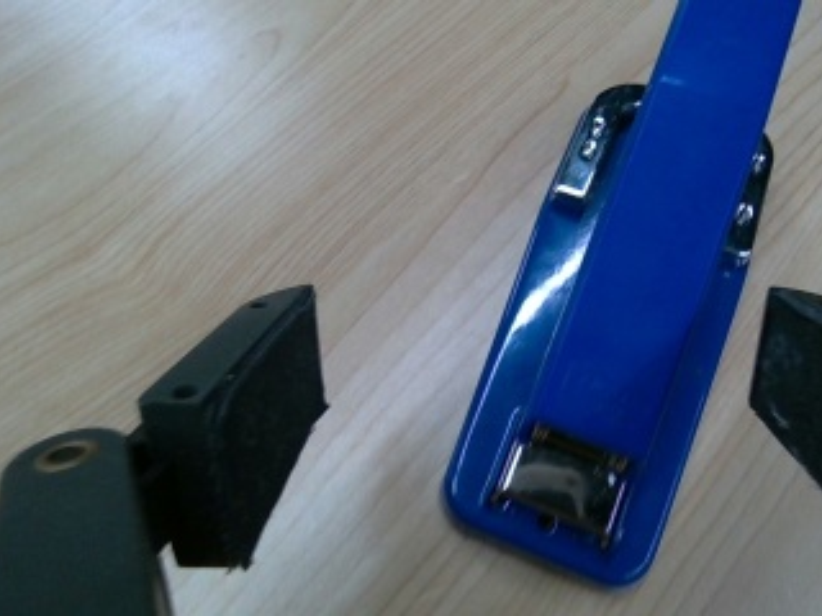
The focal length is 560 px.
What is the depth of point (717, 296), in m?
0.14
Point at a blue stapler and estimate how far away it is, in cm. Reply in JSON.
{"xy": [574, 447], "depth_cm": 11.3}
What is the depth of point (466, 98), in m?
0.18
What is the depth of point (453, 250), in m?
0.16
